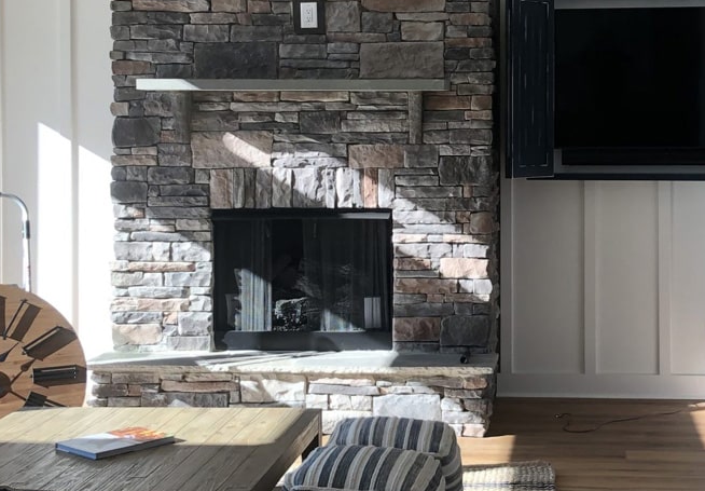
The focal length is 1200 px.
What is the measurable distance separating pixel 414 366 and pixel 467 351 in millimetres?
349

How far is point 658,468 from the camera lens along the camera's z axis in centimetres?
483

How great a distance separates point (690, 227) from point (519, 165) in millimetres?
969

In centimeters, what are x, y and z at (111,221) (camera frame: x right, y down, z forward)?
(-124, -13, 646)

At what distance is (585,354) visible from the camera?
6137 millimetres

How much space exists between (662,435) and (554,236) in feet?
4.05

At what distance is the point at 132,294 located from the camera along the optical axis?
597 cm

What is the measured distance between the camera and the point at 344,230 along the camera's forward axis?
592 cm

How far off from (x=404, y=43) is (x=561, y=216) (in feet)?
4.14

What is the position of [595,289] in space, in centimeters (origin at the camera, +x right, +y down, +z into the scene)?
(125, 23, 609)

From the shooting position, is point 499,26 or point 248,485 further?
point 499,26

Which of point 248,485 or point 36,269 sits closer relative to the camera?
point 248,485

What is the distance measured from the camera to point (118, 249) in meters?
5.95

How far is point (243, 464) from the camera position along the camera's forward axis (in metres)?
3.59

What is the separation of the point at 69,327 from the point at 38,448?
1.12 meters

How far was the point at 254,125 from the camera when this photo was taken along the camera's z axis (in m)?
5.80

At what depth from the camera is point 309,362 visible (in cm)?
566

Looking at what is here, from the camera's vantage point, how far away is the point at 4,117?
21.3 feet

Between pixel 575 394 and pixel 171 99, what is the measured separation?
2.50 metres

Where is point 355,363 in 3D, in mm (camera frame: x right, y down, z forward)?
(20, 537, 5591)
